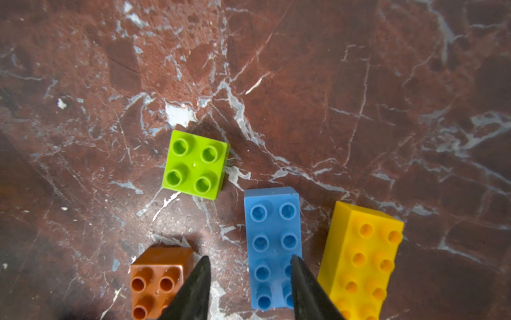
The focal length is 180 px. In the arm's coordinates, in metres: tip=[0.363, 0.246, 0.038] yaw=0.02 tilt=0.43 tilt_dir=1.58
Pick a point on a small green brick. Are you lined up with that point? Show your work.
Small green brick: pixel (197, 155)
Going straight down, the gripper lands at: (251, 253)
Error right in the image ≈ -0.030 m
Error up in the image ≈ 0.054 m
Image right, in the arm's axes = (cos(yaw), sin(yaw)) = (cos(0.02), sin(0.02)) = (1.000, 0.020)
Image up, in the arm's axes = (-sin(yaw), cos(yaw)) = (-0.020, 1.000)
Move = error right · image right + error up · image up = -0.030 · (1.000, 0.020) + 0.054 · (-0.020, 1.000) = (-0.031, 0.053) m
Goal = tip + move = (0.363, 0.246) + (-0.031, 0.053) = (0.332, 0.299) m
Length of the move = √((-0.031)² + 0.053²) = 0.061 m
Lined up (within 0.02 m)? 0.061 ≥ 0.02, so no
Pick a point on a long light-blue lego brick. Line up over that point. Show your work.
Long light-blue lego brick: pixel (272, 204)
Going straight down, the gripper lands at: (251, 253)
Error right in the image ≈ 0.013 m
Error up in the image ≈ 0.028 m
Image right, in the arm's axes = (cos(yaw), sin(yaw)) = (cos(0.02), sin(0.02)) = (1.000, 0.020)
Image up, in the arm's axes = (-sin(yaw), cos(yaw)) = (-0.020, 1.000)
Move = error right · image right + error up · image up = 0.013 · (1.000, 0.020) + 0.028 · (-0.020, 1.000) = (0.012, 0.028) m
Goal = tip + move = (0.363, 0.246) + (0.012, 0.028) = (0.375, 0.274) m
Length of the move = √(0.012² + 0.028²) = 0.030 m
Lined up before the move (within 0.02 m)? 0.030 ≥ 0.02, so no
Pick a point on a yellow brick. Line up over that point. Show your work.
Yellow brick: pixel (364, 239)
Going straight down, the gripper lands at: (251, 253)
Error right in the image ≈ 0.066 m
Error up in the image ≈ 0.009 m
Image right, in the arm's axes = (cos(yaw), sin(yaw)) = (cos(0.02), sin(0.02)) = (1.000, 0.020)
Image up, in the arm's axes = (-sin(yaw), cos(yaw)) = (-0.020, 1.000)
Move = error right · image right + error up · image up = 0.066 · (1.000, 0.020) + 0.009 · (-0.020, 1.000) = (0.066, 0.010) m
Goal = tip + move = (0.363, 0.246) + (0.066, 0.010) = (0.429, 0.256) m
Length of the move = √(0.066² + 0.010²) = 0.067 m
Lined up before the move (within 0.02 m)? 0.067 ≥ 0.02, so no
